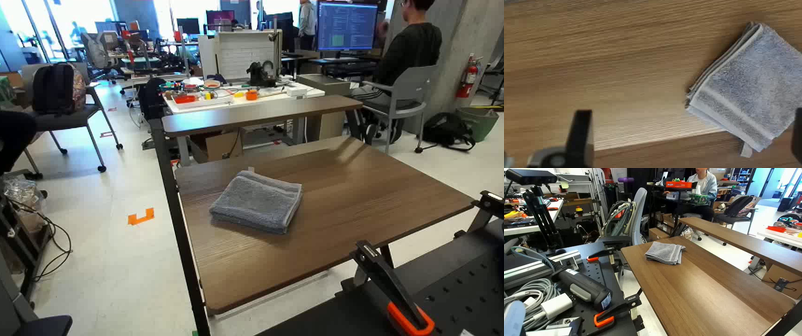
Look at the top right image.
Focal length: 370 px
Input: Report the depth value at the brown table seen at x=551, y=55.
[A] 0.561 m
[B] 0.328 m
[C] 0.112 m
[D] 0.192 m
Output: [A]
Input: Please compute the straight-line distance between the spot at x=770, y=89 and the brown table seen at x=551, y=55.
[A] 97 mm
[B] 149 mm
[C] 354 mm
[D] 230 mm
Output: [C]
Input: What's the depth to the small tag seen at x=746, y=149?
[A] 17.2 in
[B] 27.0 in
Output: [B]
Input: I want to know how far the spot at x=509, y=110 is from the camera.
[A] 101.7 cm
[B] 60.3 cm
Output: [B]
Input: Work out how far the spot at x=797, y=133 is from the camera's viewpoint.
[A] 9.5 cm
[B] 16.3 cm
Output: [B]
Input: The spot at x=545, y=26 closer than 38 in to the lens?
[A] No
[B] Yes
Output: [B]
